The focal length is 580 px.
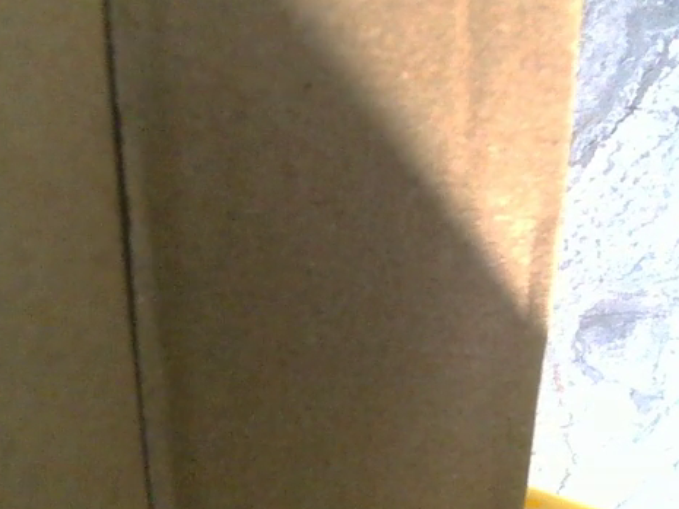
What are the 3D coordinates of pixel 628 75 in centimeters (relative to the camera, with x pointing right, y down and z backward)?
(8.4, -5.2, -16.9)

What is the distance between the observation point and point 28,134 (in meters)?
0.045

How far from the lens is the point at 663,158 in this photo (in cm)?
17.0

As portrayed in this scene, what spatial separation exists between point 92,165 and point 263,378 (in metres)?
0.023

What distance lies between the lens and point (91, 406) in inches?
1.92

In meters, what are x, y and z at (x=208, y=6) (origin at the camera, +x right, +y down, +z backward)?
(-0.010, -0.019, -0.046)

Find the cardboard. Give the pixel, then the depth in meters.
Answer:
(308, 307), 0.051 meters

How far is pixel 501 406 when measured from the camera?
0.056m

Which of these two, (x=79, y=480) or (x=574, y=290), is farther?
(x=574, y=290)

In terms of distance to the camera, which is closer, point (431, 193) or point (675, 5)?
point (431, 193)

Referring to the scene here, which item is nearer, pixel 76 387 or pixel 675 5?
pixel 76 387

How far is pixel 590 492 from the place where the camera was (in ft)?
0.616

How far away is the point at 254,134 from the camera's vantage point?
0.159ft

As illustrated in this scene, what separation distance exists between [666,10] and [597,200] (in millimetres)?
55

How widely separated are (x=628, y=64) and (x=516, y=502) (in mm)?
152

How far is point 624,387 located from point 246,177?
0.173 meters

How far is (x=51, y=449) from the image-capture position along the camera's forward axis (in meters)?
0.048

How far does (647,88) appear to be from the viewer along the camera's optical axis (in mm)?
168
